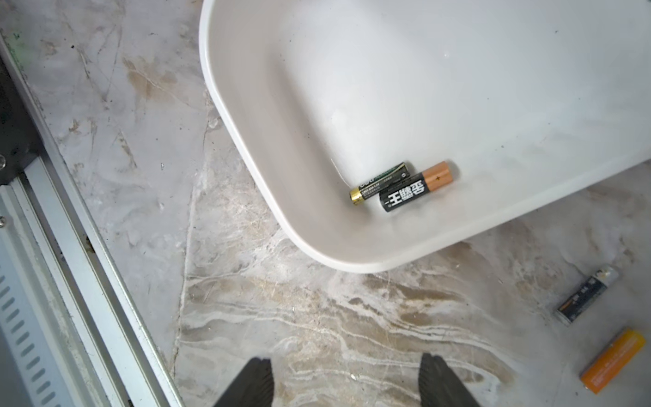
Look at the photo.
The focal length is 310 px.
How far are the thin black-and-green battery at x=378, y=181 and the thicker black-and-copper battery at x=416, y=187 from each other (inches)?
About 1.0 inches.
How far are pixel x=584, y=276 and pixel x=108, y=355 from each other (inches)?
About 14.3 inches.
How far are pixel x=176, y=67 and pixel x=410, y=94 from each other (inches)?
About 7.7 inches.
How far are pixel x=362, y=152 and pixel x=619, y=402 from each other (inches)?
About 8.5 inches.
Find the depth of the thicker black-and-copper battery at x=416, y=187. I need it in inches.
About 8.0 inches.
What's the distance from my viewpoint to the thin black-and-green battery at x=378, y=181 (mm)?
About 213 millimeters.
